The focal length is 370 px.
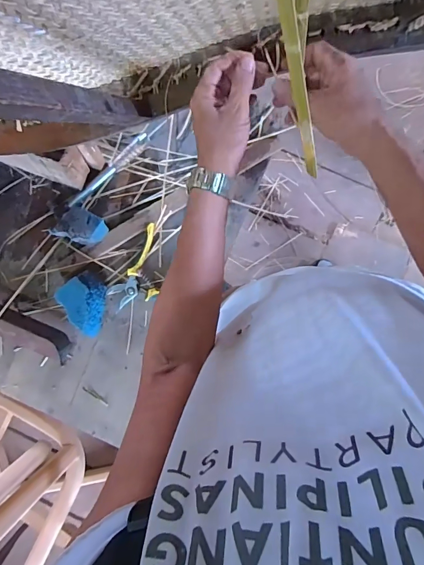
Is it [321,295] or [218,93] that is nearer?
[321,295]

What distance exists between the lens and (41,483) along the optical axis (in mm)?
849

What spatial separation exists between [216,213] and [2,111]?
0.792ft

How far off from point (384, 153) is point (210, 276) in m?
0.225

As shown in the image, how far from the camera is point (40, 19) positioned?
287 millimetres

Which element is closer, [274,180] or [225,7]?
[225,7]

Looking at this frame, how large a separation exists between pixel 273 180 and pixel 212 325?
1.060 metres

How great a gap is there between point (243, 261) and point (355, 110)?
1037 millimetres

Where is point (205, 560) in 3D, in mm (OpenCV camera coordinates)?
(-3, 152, 202)

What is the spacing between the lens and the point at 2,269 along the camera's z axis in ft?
2.481

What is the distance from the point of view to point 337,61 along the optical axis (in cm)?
39.2

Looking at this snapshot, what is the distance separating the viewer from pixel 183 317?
0.410m

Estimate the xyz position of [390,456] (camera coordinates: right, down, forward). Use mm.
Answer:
(109, 106, 226)

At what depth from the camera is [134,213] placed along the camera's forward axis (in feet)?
2.357

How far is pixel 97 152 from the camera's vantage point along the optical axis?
2.164 feet

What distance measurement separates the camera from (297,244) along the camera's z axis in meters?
1.372

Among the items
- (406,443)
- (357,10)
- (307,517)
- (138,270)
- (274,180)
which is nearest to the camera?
(307,517)

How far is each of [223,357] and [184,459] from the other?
0.146 metres

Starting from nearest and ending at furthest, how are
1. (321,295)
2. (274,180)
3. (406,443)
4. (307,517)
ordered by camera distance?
(307,517) → (406,443) → (321,295) → (274,180)

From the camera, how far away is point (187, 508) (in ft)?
0.777

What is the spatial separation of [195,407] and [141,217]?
466 millimetres

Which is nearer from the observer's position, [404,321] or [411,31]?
[404,321]

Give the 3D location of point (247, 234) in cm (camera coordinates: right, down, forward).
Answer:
(13.2, -18.2, 139.6)
